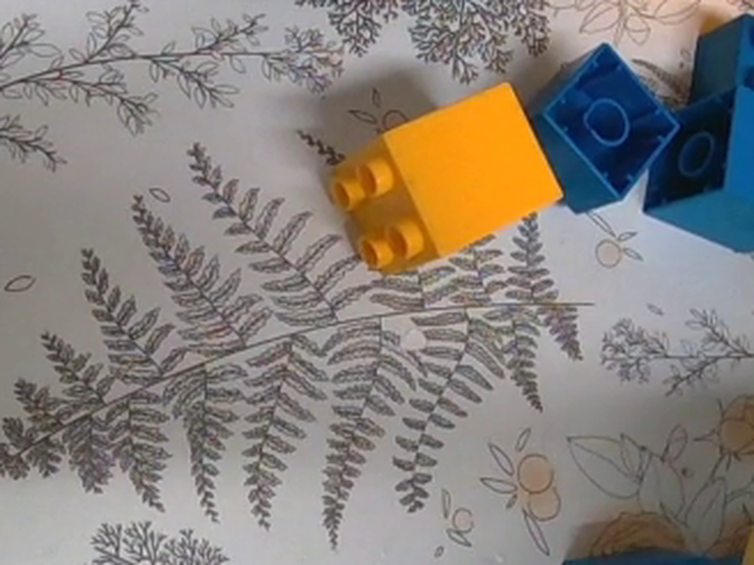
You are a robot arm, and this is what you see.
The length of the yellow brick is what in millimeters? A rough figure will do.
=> 51
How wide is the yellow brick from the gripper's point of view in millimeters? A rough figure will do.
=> 32
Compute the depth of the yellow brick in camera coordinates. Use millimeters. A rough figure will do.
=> 207
